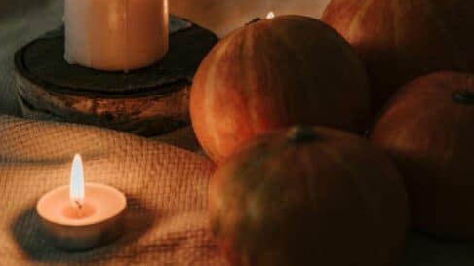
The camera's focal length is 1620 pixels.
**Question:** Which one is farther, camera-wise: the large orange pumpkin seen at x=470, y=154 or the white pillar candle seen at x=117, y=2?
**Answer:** the white pillar candle

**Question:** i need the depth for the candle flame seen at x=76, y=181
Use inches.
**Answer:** 29.4in

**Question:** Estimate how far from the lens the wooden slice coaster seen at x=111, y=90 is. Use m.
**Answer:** 0.826m

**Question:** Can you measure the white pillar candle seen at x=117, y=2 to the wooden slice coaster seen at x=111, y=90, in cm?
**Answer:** 4.8cm

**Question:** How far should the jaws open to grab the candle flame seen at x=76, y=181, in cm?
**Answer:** 0.6cm

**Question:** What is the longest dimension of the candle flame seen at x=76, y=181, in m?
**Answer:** 0.023m

